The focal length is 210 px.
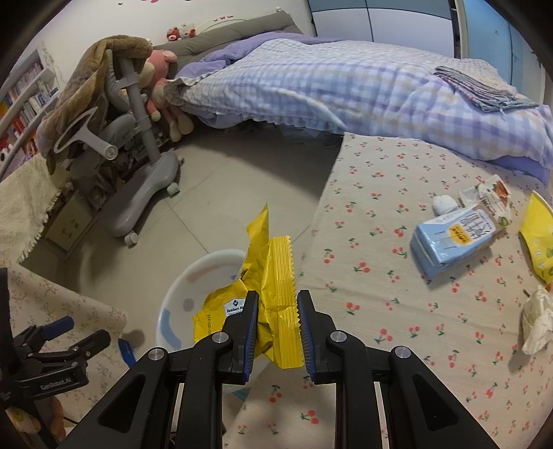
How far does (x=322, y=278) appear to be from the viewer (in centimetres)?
22.1

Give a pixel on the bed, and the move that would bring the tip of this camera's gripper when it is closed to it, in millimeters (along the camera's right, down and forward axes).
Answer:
(345, 93), offset (162, -400, 275)

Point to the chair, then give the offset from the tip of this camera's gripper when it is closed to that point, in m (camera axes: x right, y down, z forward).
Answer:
(149,180), offset (-0.663, -0.360, 0.785)

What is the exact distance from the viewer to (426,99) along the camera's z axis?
0.270 meters

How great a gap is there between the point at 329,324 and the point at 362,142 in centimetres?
35.9

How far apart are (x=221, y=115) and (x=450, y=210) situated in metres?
1.017

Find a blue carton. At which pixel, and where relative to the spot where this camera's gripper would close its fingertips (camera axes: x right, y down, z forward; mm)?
(456, 238), offset (179, -42, 31)

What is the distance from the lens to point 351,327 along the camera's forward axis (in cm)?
17.9

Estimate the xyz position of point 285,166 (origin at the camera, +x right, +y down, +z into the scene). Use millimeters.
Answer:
(30, -320, 852)

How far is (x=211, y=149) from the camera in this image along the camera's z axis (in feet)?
3.704

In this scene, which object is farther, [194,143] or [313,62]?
[194,143]

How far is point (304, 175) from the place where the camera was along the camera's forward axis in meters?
0.794

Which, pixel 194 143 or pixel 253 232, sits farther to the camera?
pixel 194 143

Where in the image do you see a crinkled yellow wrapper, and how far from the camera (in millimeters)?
[276,283], 112 millimeters

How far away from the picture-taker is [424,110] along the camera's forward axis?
0.278 m

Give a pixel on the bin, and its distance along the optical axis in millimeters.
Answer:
(207, 267), 295 millimeters

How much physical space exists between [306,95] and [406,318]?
0.565 m

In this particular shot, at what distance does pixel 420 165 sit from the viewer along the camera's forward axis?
0.266 metres

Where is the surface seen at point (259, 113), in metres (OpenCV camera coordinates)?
(-0.068, -0.456, 0.648)

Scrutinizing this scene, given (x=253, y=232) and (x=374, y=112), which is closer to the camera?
(x=253, y=232)

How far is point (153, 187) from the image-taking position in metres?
0.898

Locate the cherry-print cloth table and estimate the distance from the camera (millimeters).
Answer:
(397,311), 173 millimeters

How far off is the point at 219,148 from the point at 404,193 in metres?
1.107
